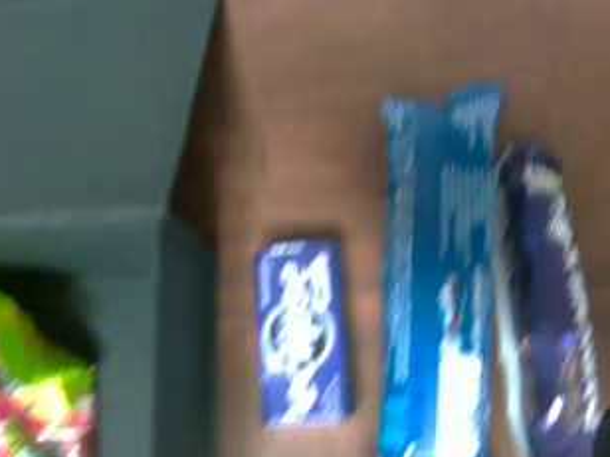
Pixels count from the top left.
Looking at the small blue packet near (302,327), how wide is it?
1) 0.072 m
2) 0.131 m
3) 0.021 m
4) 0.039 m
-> 4)
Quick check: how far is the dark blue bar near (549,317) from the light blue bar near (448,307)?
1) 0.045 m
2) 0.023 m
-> 1)
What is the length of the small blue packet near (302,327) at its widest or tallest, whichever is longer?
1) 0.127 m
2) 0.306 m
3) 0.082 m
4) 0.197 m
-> 3)
